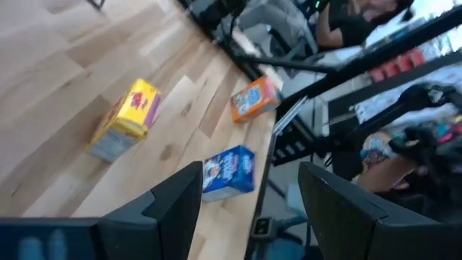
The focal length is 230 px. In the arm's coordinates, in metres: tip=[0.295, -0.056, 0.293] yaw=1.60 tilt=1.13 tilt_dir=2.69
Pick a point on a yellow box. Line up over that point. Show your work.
Yellow box: pixel (126, 119)
Spot straight below the gripper: (73, 243)
Error right in the picture ≈ -0.014 m (as if seen from straight overhead; perspective puts the point's pixel right of the landing spot)
Error up in the picture ≈ 0.120 m
Picture right, in the arm's axes = (cos(yaw), sin(yaw)) = (cos(1.60), sin(1.60)) = (-0.029, 1.000)
Picture up, in the arm's axes = (-sin(yaw), cos(yaw)) = (-1.000, -0.029)
Move = error right × picture right + error up × picture up = -0.014 × (-0.029, 1.000) + 0.120 × (-1.000, -0.029) = (-0.120, -0.017) m
New position = tip + move = (0.295, -0.056) + (-0.120, -0.017) = (0.175, -0.073) m
Length of the move = √((-0.120)² + (-0.017)²) = 0.121 m
Lined up before the move (within 0.02 m)? 0.121 ≥ 0.02, so no
